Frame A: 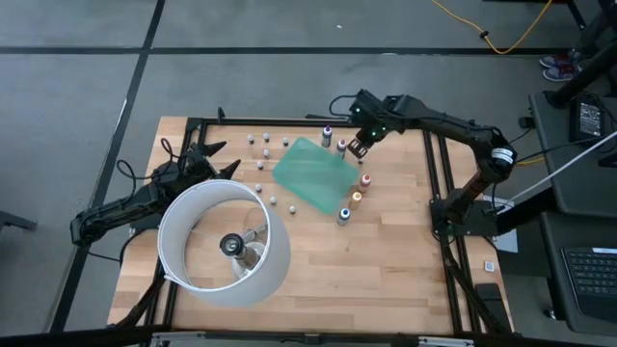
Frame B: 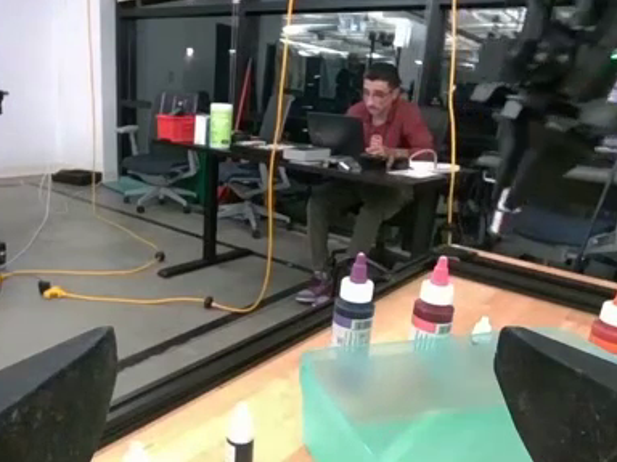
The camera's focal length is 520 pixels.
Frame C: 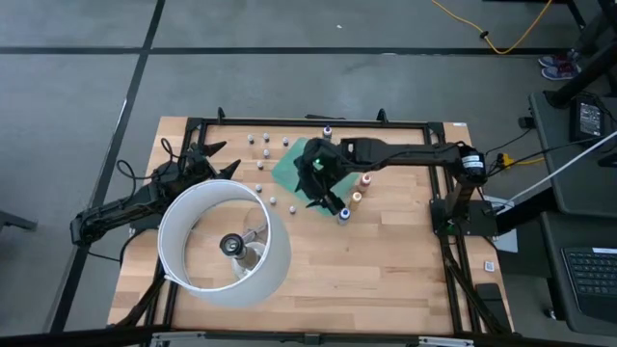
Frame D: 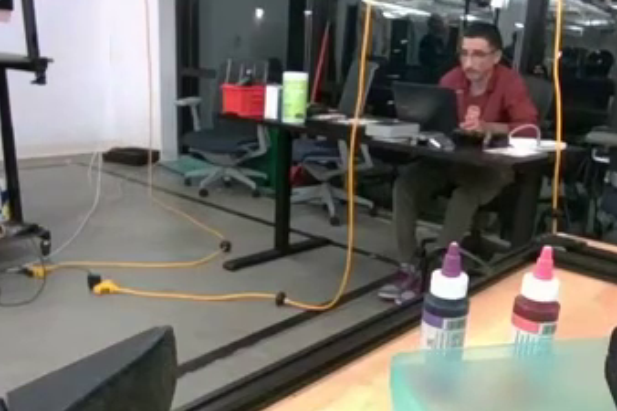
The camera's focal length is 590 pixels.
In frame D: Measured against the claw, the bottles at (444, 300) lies right.
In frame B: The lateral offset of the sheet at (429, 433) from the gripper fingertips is 0.114 m right.
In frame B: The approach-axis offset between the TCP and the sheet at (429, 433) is 0.230 m.
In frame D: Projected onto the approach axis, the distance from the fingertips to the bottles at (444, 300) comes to 0.310 m.
